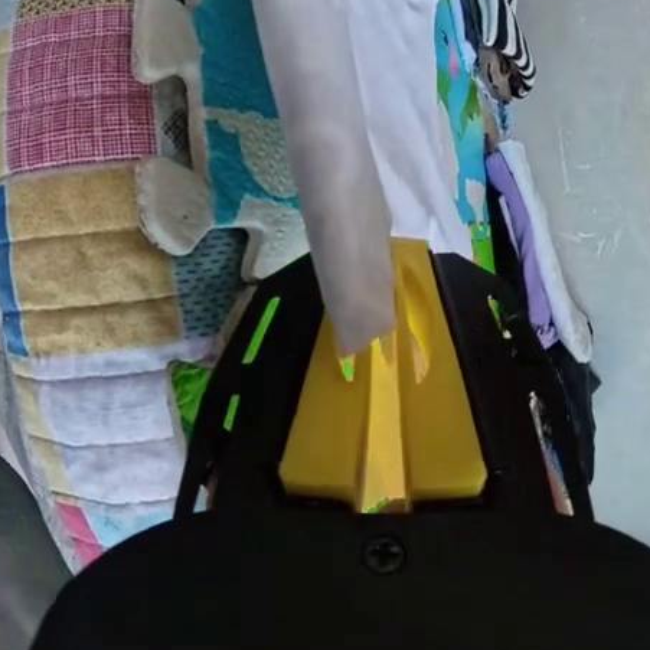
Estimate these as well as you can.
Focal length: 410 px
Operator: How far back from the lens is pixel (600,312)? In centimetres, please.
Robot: 106.5 centimetres
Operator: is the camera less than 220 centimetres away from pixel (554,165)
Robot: yes
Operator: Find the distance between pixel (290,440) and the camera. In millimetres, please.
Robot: 72 millimetres
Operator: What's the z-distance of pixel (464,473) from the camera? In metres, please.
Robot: 0.064 metres
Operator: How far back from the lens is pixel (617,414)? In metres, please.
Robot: 1.123 metres
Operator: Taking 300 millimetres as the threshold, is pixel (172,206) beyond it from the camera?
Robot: no
